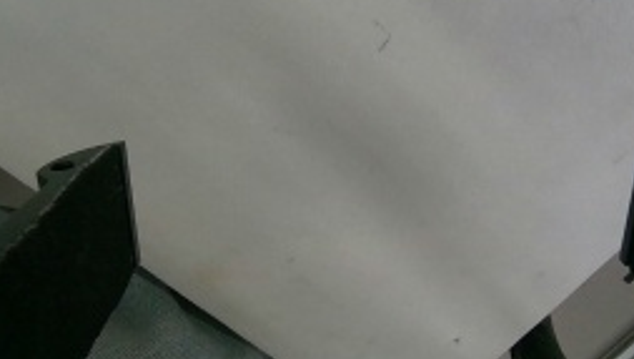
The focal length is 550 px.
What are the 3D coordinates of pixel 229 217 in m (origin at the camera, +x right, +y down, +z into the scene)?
(-0.026, 0.011, 0.162)

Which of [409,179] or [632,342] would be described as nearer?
[409,179]

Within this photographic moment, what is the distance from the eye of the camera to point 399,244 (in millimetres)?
168

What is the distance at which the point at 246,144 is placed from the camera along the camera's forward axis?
15.5cm

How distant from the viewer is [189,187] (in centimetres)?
15.8

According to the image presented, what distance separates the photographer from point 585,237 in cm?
17.2

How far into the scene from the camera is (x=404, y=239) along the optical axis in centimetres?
16.8

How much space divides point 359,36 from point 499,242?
0.255 ft

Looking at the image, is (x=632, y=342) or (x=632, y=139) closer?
(x=632, y=139)

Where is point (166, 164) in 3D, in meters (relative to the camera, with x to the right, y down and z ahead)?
(-0.043, -0.004, 0.155)

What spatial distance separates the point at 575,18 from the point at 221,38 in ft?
0.33

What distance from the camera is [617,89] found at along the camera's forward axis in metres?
0.16

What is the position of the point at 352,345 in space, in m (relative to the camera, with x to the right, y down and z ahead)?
(0.011, 0.053, 0.178)

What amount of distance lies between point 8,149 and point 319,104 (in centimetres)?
8.7

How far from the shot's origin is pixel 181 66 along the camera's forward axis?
0.15 metres

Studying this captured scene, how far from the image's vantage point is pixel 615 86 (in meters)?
0.16

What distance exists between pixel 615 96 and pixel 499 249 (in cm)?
5.7

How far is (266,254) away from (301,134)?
3.9 centimetres

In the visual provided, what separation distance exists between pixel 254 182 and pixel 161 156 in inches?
1.07

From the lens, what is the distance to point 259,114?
153mm
